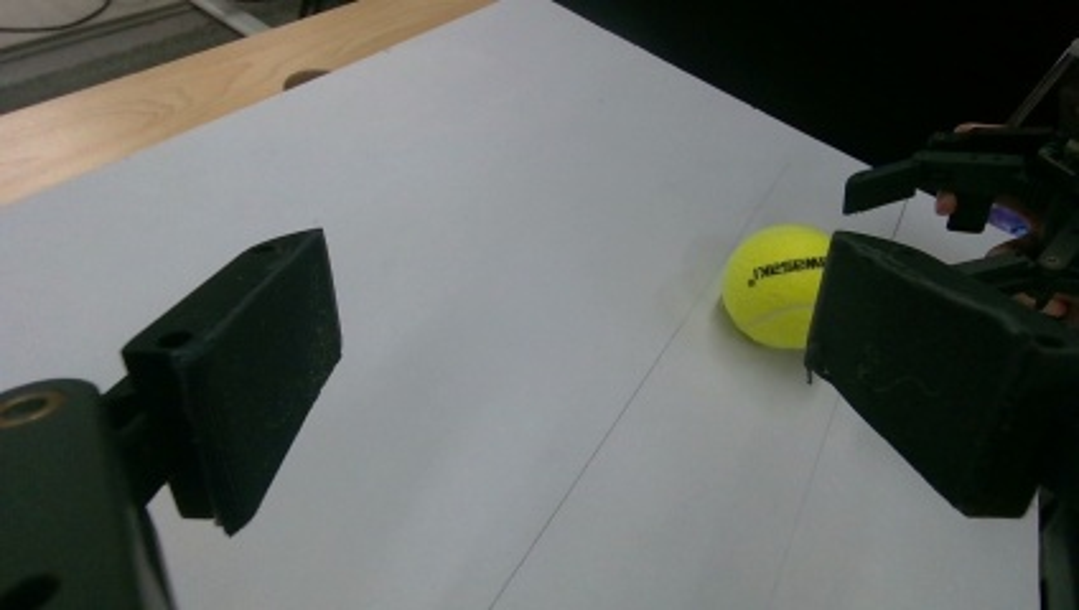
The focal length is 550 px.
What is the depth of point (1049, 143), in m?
0.290
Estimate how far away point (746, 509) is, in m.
0.249
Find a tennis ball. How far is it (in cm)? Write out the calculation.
Location: (774, 273)
Edge pixels: (757, 341), (785, 225)
Span in the image = √((785 - 757)² + (341 - 225)²) = 119 px
True span ≈ 6.2 cm
Depth = focal length · true span / span in the image = 550 · 6.2 / 119 = 28.7 cm
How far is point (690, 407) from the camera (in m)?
0.278
